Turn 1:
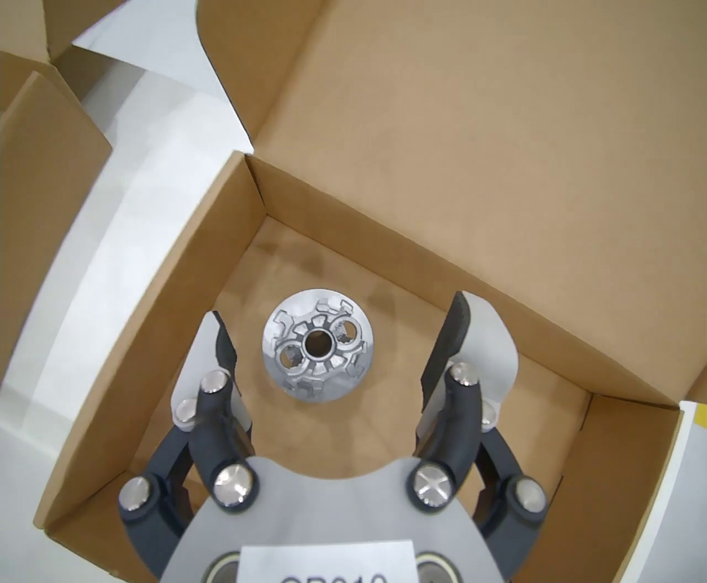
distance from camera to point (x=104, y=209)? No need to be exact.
19 centimeters
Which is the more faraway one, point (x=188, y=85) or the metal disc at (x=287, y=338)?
point (x=188, y=85)
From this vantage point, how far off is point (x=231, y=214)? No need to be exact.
15 centimeters
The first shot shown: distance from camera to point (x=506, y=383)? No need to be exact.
8 centimeters
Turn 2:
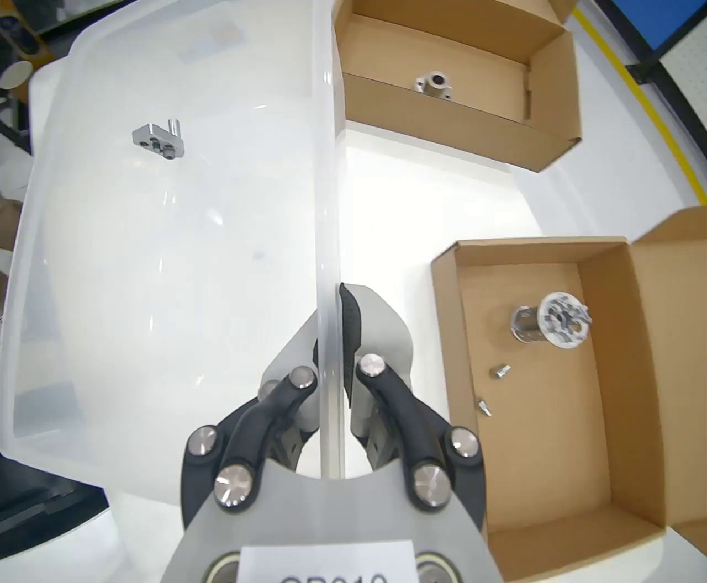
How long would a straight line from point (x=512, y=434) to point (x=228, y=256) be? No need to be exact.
38 centimeters
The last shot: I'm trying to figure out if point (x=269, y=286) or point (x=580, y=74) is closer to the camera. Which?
point (x=269, y=286)
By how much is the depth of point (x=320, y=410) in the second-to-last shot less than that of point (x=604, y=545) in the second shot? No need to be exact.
4 centimeters
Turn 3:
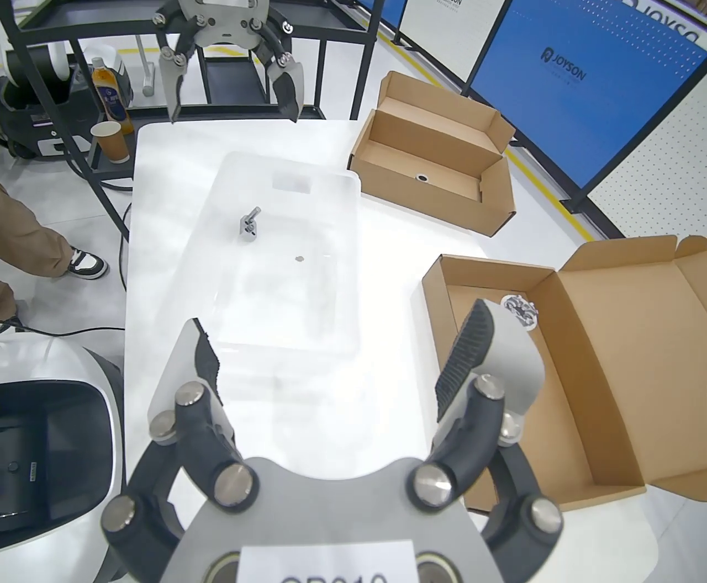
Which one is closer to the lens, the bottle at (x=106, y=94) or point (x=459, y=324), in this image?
point (x=459, y=324)
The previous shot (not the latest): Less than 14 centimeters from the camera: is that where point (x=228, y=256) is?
nope
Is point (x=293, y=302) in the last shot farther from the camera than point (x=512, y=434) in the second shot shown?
yep
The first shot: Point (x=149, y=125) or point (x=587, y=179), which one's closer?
point (x=587, y=179)
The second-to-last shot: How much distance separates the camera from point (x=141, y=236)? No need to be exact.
30 centimeters
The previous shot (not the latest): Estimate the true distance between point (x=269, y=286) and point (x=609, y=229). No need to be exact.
135 centimeters
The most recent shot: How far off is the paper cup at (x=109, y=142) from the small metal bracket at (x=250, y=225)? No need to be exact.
66 centimeters
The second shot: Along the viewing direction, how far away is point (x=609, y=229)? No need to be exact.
99 centimeters
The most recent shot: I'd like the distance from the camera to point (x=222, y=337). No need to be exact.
33 centimeters
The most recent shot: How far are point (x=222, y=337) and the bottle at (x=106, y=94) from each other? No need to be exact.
94 centimeters
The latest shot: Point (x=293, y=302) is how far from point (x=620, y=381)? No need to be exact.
44 centimeters
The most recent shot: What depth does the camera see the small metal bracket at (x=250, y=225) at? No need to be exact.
42 centimeters
